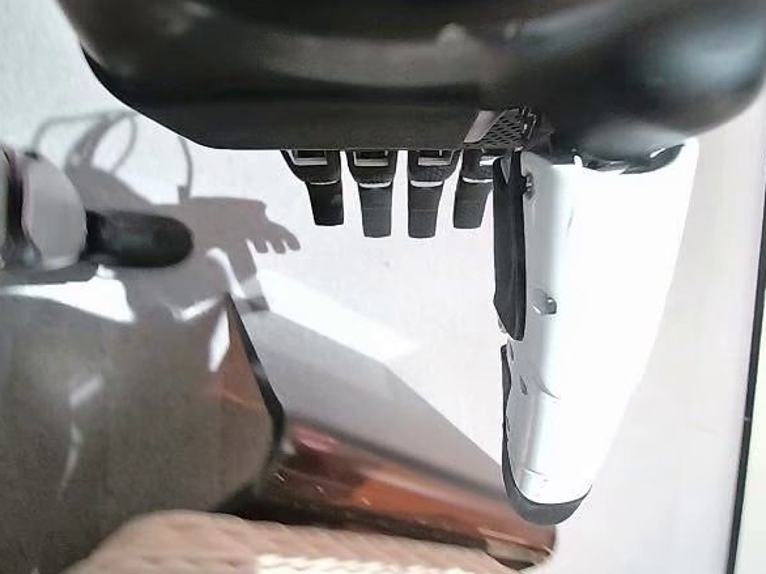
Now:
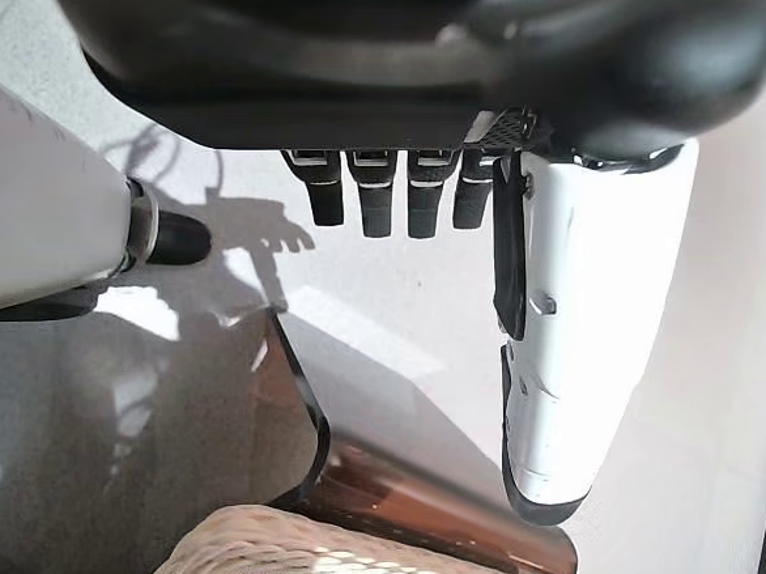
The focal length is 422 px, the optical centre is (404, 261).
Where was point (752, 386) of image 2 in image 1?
[713, 346]
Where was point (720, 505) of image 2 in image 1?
[688, 460]
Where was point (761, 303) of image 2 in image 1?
[719, 266]
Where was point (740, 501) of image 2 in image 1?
[706, 455]
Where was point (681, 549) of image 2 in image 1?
[653, 505]
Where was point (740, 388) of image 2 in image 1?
[702, 349]
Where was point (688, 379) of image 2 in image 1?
[653, 343]
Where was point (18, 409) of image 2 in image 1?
out of view
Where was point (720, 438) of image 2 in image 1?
[686, 397]
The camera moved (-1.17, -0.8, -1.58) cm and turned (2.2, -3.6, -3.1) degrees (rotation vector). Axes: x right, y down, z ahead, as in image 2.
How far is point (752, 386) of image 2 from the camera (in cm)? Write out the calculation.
Same point in image 1: (713, 346)
Lens distortion: small
With the camera's turn undone = (713, 346) rotated by (-2.2, 3.6, 3.1) degrees = (753, 386)
Shift in x = 753 − 752 = 1 px, too small to triangulate
Estimated depth ≈ 120.2 cm
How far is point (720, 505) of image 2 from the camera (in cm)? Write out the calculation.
Same point in image 1: (688, 460)
Lens distortion: small
With the camera's turn undone = (688, 460) rotated by (-2.2, 3.6, 3.1) degrees = (722, 507)
Shift in x = 722 − 720 = 2 px, too small to triangulate
Estimated depth ≈ 113.5 cm
